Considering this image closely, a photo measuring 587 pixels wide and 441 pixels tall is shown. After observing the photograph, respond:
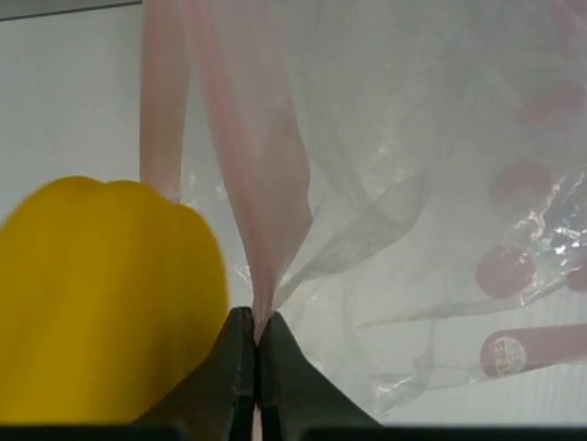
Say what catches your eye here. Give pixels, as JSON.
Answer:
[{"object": "pinkish zipper", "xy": [228, 90]}]

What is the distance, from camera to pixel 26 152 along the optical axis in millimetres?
438

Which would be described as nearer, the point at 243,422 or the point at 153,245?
the point at 243,422

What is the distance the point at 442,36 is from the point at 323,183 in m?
0.100

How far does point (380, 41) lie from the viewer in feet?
1.044

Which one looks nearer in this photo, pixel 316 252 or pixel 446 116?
pixel 446 116

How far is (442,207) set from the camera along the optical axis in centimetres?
33.0

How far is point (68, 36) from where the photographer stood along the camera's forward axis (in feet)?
1.308

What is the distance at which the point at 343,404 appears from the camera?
3.36 inches

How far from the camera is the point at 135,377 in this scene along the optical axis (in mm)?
119

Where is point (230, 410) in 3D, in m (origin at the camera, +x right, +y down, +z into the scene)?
(-0.009, 0.027, 0.081)

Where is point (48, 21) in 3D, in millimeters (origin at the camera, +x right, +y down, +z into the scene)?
(-169, -137, 402)

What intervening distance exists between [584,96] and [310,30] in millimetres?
143

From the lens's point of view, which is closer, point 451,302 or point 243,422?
point 243,422

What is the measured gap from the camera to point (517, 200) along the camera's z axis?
0.315 m

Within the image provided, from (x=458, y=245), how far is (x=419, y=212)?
0.096ft

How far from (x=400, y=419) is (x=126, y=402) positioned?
0.953ft

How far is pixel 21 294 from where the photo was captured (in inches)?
4.95
